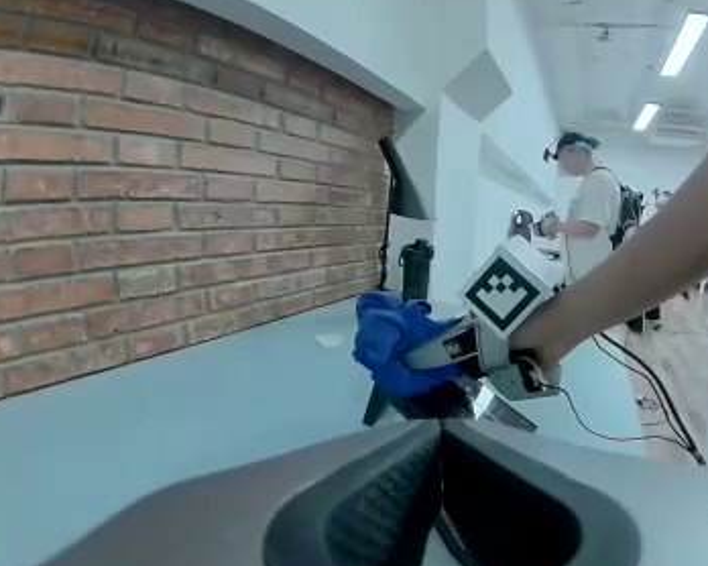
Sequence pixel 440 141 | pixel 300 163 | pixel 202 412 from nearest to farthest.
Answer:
pixel 202 412, pixel 300 163, pixel 440 141

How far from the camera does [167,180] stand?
576 mm

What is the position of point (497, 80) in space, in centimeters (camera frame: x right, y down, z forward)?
(50.1, -77.9, 93.3)

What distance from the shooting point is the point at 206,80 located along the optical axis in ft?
1.89

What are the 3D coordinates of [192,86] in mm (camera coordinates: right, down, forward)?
(-350, -383, 558)

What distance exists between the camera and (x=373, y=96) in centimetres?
94.8

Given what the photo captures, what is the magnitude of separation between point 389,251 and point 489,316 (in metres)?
0.82

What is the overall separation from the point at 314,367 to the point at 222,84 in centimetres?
61.7

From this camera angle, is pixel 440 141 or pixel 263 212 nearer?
pixel 263 212

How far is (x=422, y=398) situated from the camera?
0.36 metres

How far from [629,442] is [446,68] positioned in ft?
3.76

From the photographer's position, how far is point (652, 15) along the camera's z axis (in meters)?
1.27

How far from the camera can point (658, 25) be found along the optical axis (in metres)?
1.33

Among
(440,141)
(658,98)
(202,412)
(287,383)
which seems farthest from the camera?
(658,98)

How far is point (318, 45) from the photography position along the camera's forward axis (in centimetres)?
61.3

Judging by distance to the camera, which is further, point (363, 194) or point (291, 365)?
point (363, 194)

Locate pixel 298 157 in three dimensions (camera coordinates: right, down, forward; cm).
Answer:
(-15.7, -32.4, 79.4)

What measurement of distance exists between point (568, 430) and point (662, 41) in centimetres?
382.7

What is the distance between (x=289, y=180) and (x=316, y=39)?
34.3cm

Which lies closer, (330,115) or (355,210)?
(330,115)

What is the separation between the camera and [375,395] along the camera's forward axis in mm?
397

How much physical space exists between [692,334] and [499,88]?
3.36 metres

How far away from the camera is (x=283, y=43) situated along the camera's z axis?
24.07 inches
